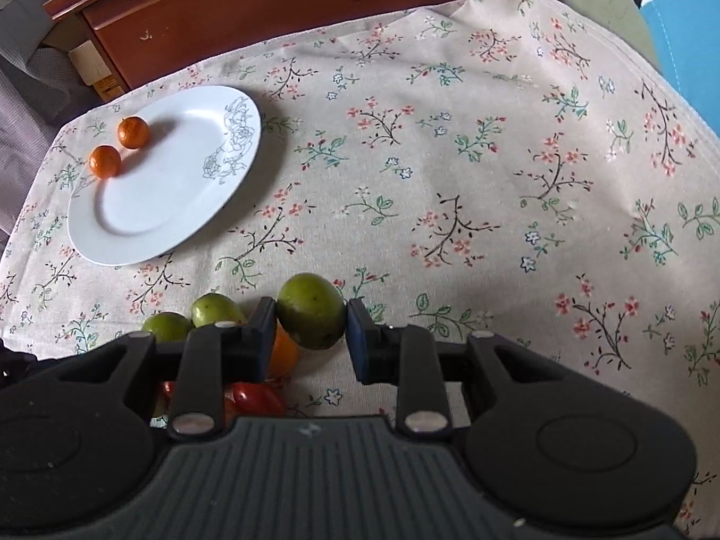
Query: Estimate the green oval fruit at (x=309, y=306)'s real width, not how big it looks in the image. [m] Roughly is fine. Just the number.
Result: 0.03
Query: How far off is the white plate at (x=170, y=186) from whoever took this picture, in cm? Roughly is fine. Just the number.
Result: 33
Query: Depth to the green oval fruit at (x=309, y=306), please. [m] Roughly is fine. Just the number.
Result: 0.14
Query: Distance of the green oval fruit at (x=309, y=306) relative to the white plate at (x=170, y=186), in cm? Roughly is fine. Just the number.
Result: 23
